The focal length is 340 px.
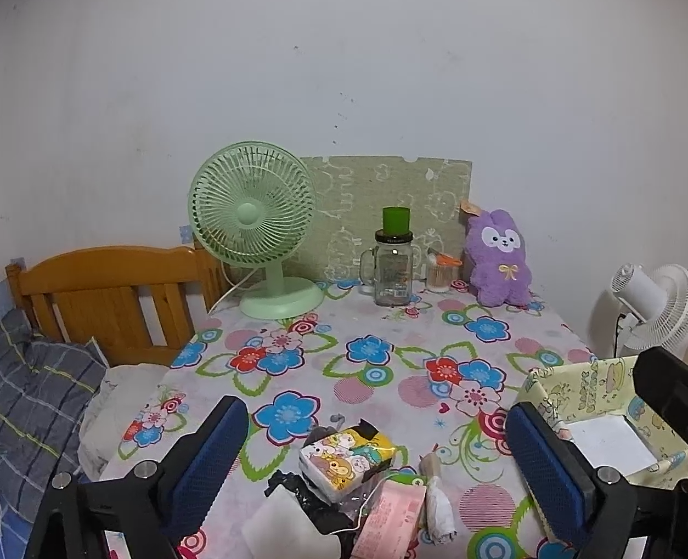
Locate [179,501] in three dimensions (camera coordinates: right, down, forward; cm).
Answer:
(-4.2, 5.2, 6.2)

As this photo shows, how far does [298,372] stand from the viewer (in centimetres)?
46.7

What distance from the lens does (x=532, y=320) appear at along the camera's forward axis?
0.570m

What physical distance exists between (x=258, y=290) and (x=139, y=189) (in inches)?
16.51

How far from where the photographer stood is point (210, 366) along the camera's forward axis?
0.485 m

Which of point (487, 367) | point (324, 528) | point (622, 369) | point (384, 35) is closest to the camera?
point (324, 528)

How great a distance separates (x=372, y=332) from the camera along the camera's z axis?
0.560 m

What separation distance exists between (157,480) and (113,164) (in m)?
0.901

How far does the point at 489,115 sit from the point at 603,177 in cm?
35.6

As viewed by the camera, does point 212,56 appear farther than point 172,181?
No

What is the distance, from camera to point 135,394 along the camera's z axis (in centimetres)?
53.0

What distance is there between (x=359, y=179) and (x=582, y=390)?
0.581 metres

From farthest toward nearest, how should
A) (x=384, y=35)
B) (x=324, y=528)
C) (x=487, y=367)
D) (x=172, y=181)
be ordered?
(x=172, y=181), (x=384, y=35), (x=487, y=367), (x=324, y=528)

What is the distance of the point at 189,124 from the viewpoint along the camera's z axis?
2.158ft

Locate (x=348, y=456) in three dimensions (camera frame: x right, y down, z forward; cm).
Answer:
(0.1, 14.2, 24.6)

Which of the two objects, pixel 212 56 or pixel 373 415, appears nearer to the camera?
pixel 373 415

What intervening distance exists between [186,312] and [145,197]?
0.315 meters

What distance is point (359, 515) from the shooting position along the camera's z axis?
0.222 m

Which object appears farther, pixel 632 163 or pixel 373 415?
pixel 632 163

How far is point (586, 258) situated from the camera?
0.731 m

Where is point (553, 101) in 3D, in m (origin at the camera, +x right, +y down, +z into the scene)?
(0.470, -0.431, 0.596)

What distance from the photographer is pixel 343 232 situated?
29.46 inches

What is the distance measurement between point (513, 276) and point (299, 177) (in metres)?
0.446
